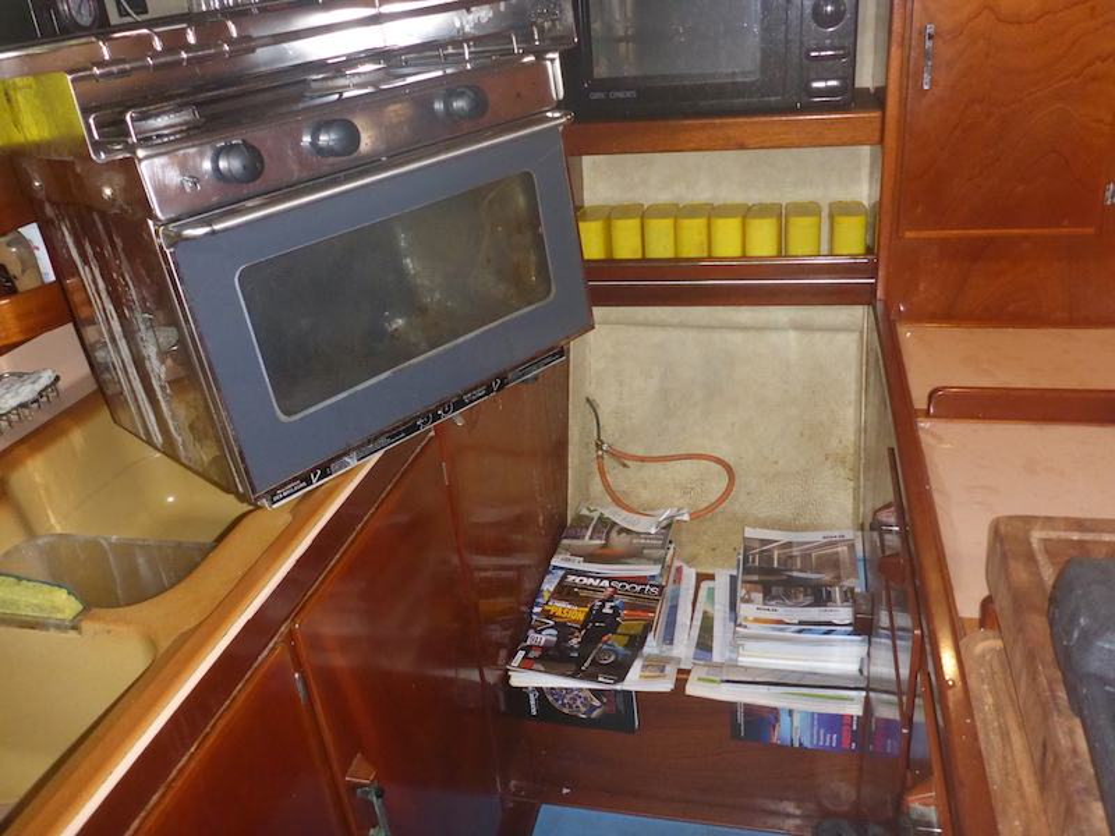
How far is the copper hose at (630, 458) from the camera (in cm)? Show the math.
Endpoints: (586, 404), (735, 474)
Real span ≈ 35.4 cm
Apparent span = sqrt((735 - 586)^2 + (474 - 404)^2) = 165 px
Focal length ≈ 900 px
Distance = focal length * real span / apparent span = 900 * 35.4 / 165 = 193.1 cm
